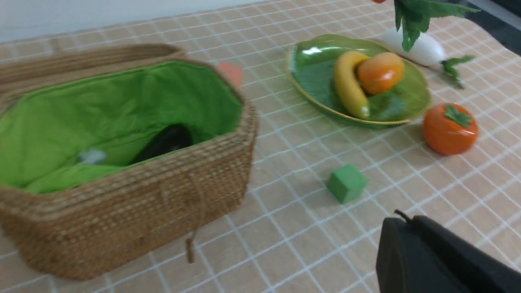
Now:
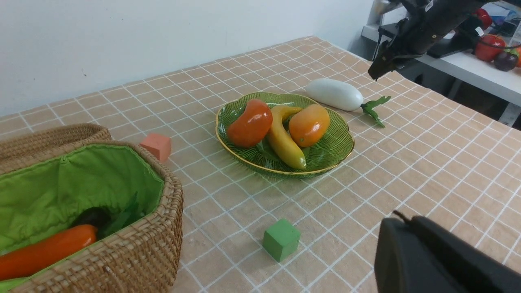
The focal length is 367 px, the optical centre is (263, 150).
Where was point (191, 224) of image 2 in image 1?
[258, 153]
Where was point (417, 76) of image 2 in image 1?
[501, 42]
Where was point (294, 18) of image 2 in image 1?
out of view
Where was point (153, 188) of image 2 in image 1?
[230, 111]
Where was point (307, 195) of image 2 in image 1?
[375, 145]
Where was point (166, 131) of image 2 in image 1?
[236, 63]
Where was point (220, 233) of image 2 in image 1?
[285, 168]
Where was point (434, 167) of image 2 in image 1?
[514, 138]
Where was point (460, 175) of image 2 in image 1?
out of view
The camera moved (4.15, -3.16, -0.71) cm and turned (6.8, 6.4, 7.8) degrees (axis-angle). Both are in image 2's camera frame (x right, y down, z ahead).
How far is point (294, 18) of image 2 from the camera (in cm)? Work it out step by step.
Same point in image 1: out of view, so can't triangulate
Depth by eye: about 110.0 cm
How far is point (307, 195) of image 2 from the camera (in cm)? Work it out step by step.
Same point in image 1: (375, 145)
Lens distortion: small
Corrected for the turn = (375, 145) rotated by (-6.8, -6.4, -7.8) degrees = (333, 176)
Disparity in x = 333 - 307 = 26 px
Pixels from centre = 333 - 263 = 70 px
Depth = (focal length * move right - pixels from centre * move ahead) / disparity = (367 * 4.15 - 70 * (-0.71)) / 26 = (1523.05 - (-49.7)) / 26 = 1572.75 / 26 = 60.5 cm
